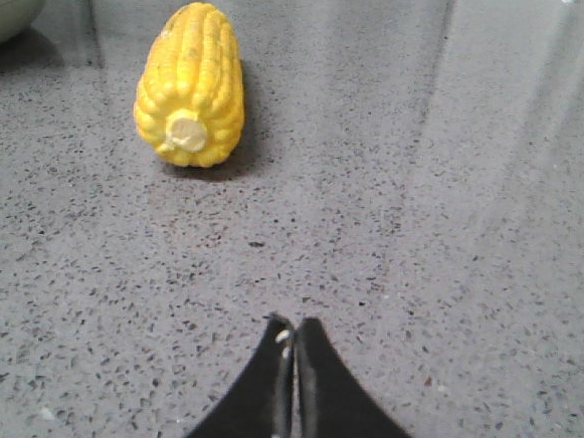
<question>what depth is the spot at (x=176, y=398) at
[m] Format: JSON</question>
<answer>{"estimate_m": 0.145}</answer>
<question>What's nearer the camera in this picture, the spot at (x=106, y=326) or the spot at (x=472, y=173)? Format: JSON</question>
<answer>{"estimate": "spot at (x=106, y=326)"}</answer>
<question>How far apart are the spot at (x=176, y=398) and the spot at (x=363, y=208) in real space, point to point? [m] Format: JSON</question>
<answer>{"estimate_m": 0.118}</answer>
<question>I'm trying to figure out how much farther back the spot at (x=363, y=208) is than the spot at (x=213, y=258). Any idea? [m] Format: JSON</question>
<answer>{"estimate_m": 0.032}</answer>
